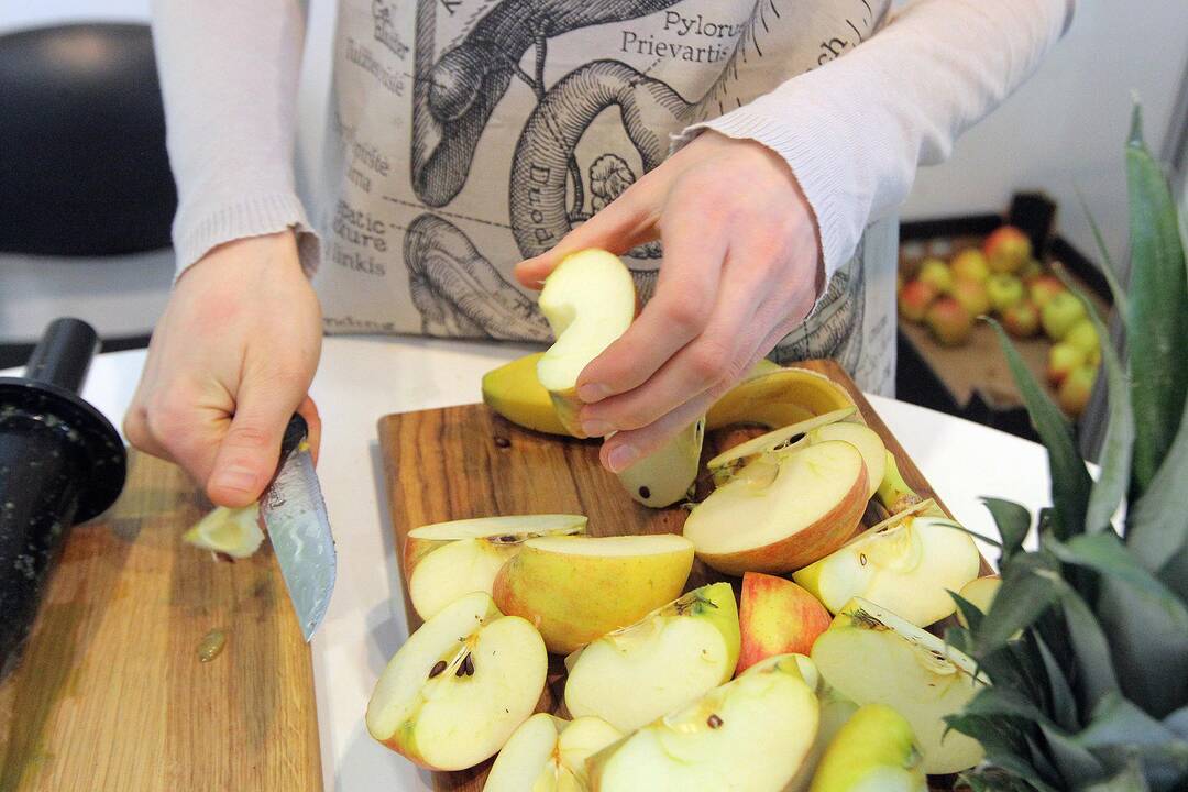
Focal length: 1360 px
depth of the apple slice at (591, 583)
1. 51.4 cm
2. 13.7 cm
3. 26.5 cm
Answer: 1.
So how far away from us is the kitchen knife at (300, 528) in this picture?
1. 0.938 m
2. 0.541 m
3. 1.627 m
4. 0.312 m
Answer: 2.
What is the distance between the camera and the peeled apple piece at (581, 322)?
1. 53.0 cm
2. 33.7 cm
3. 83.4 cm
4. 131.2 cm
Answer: 1.
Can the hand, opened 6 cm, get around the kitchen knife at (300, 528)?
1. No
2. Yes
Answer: 2.
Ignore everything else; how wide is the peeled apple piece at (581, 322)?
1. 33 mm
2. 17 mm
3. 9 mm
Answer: 1.
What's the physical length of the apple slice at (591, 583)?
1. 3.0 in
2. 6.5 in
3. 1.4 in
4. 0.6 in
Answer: 1.
